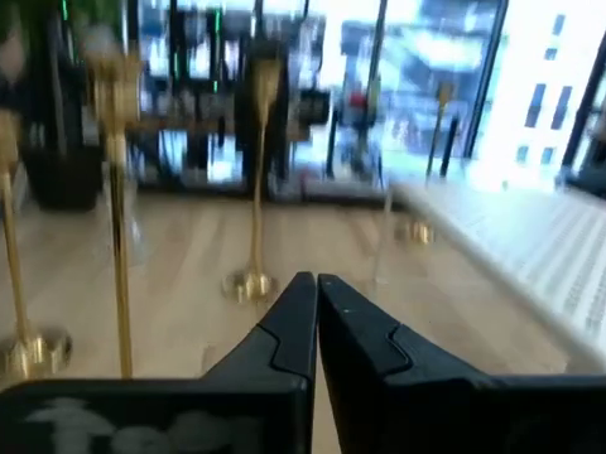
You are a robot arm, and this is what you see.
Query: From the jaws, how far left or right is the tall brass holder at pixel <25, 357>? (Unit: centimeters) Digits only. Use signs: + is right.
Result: -21.4
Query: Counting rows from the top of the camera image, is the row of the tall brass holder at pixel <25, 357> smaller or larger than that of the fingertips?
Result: larger
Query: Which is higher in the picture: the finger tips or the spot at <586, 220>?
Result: the spot at <586, 220>
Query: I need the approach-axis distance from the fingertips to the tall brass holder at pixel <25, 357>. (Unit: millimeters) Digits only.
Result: 162
